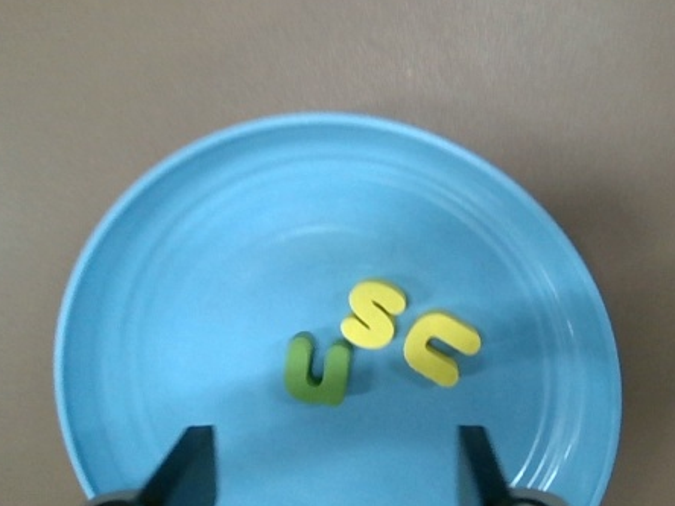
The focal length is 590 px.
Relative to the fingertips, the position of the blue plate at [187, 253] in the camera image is higher.
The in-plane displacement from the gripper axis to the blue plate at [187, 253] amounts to 2.3 in to the left and 1.9 in up.
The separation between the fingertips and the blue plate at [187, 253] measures 3.8 in.
